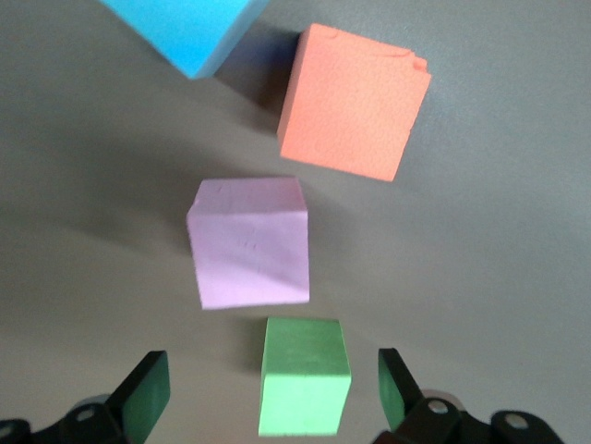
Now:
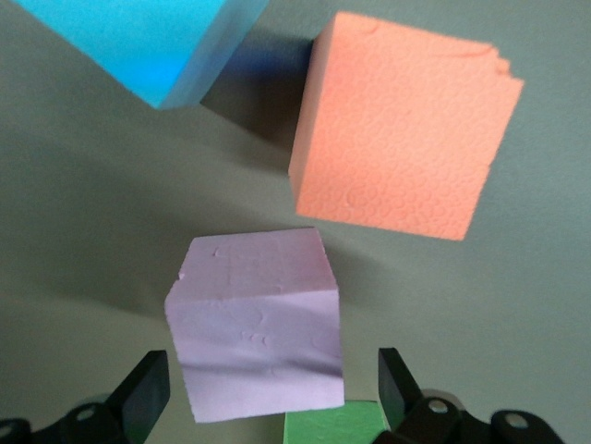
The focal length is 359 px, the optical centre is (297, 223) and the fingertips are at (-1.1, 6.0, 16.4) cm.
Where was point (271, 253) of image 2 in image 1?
[261, 190]
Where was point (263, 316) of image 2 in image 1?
[255, 229]
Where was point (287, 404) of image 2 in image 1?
[269, 295]
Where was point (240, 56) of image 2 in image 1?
[245, 42]
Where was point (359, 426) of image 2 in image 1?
[322, 335]
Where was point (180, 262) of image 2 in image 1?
[194, 194]
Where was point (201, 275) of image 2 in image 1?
[211, 201]
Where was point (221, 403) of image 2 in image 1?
[222, 291]
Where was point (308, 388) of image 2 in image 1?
[284, 284]
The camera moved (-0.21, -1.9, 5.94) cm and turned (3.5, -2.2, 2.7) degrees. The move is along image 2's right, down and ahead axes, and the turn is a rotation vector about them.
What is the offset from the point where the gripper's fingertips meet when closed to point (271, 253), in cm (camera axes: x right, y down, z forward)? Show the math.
Same point in image 1: (261, 190)
Lens distortion: small
With the camera's turn undone = (261, 190) rotated by (-3.5, 2.2, -2.7) degrees = (274, 213)
Parallax in y = 213 - 253 = -40 px
Pixels from centre = 213 - 223 = -10 px
Depth = (focal length * move down - pixels from centre * move ahead) / parallax = (359 * (-1.9) - (-10) * 5.94) / (-40) = (-682.1 - (-59.4)) / (-40) = -622.7 / (-40) = 15.6 cm
Right of the camera = (x - centre x) * depth / focal length = (271 - 297) * 15.6 / 359 = -1.1 cm
Down from the camera = (y - centre y) * depth / focal length = (253 - 223) * 15.6 / 359 = 1.3 cm
Offset = (right, down, depth) - fingertips = (-1.1, 1.3, 15.6) - (-1.1, 6.0, 16.4) = (0.0, -4.7, -0.8) cm
Would the fingertips close on that exact spot? no
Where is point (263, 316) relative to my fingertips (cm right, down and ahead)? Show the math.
Same point in image 1: (255, 229)
Lens distortion: small
With the camera's turn undone = (255, 229) rotated by (-3.5, 2.2, -2.7) degrees = (270, 253)
Parallax in y = 253 - 316 = -63 px
Pixels from centre = 253 - 223 = 30 px
Depth = (focal length * move down - pixels from centre * move ahead) / parallax = (359 * (-1.9) - 30 * 5.94) / (-63) = (-682.1 - 178.2) / (-63) = -860.3 / (-63) = 13.7 cm
Right of the camera = (x - centre x) * depth / focal length = (263 - 297) * 13.7 / 359 = -1.3 cm
Down from the camera = (y - centre y) * depth / focal length = (316 - 223) * 13.7 / 359 = 3.5 cm
Offset = (right, down, depth) - fingertips = (-1.3, 3.5, 13.7) - (-1.1, 6.0, 16.4) = (-0.2, -2.5, -2.7) cm
Would the fingertips close on that exact spot? no
